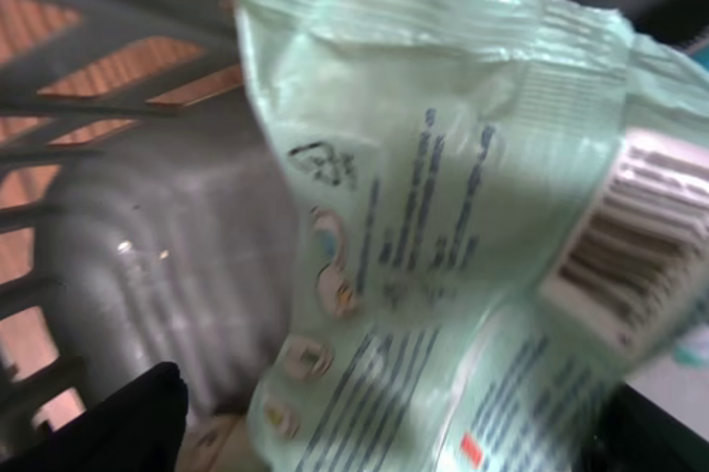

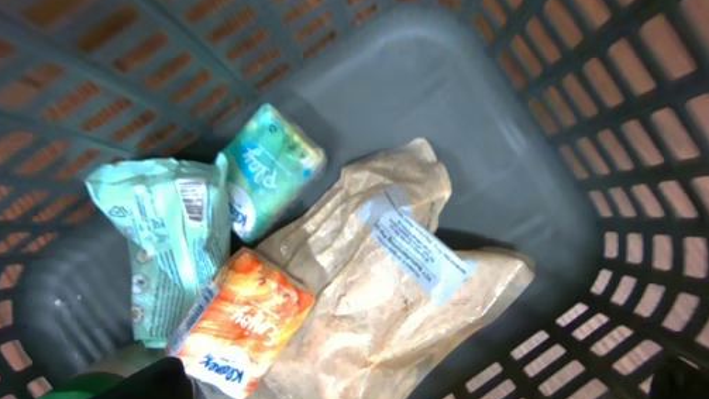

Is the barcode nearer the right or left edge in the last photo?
left
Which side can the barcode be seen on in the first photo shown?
right
